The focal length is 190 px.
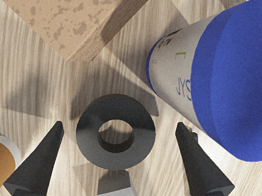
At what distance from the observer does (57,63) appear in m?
0.159

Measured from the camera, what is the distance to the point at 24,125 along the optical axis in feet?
0.550

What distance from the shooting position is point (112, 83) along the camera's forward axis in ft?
0.552

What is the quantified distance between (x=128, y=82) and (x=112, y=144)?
0.205 ft

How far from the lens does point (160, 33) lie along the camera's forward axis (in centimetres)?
16.4

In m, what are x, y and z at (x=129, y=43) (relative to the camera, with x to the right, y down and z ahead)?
(-0.001, -0.049, 0.163)

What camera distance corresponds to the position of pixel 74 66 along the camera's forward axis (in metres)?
0.162

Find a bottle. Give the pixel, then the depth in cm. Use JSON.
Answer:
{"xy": [246, 78], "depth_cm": 4.6}

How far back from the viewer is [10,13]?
0.144m

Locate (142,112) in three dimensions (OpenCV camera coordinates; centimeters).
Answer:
(1.0, 1.2, 15.7)

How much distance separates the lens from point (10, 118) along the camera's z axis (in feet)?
0.541

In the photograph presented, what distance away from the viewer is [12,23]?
5.75 inches

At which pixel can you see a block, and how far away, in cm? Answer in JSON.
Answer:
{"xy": [117, 189], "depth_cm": 16.3}
